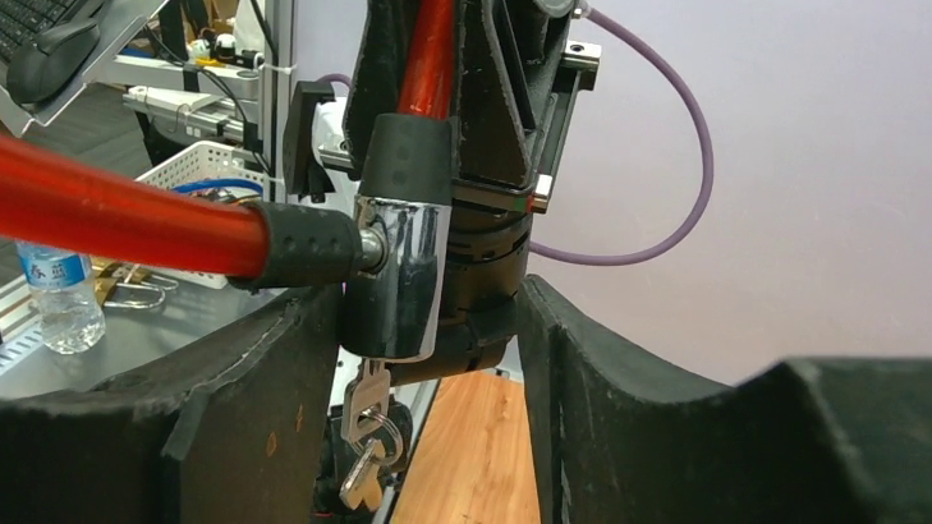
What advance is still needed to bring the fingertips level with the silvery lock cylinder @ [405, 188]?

0.7 cm

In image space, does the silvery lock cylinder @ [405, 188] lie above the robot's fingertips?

yes

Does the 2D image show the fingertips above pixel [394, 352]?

yes

